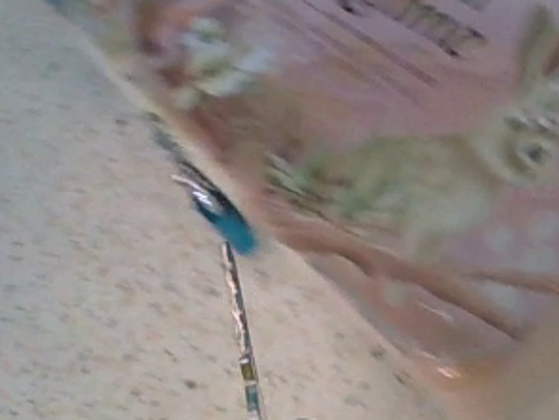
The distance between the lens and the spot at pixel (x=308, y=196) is 20 cm.
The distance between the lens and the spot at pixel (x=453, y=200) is 19 cm.
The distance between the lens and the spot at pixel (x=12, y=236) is 34 cm.
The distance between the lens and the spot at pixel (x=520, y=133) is 19 cm.
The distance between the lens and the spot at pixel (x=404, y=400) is 25 cm.
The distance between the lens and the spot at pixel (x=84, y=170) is 35 cm.
